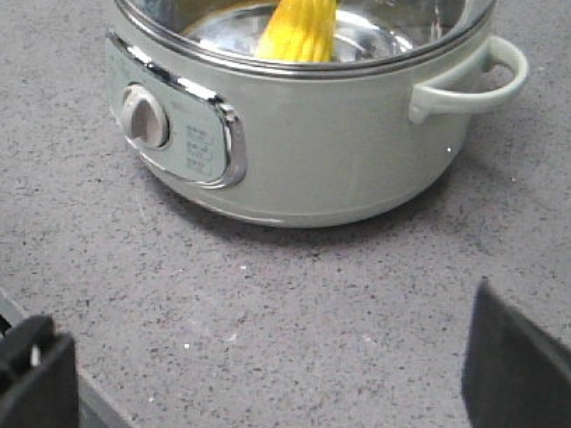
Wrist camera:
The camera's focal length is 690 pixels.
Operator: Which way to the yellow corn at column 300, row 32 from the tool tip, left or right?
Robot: The answer is right.
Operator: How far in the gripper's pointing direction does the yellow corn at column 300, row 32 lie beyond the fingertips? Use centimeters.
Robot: Roughly 35.7 cm.
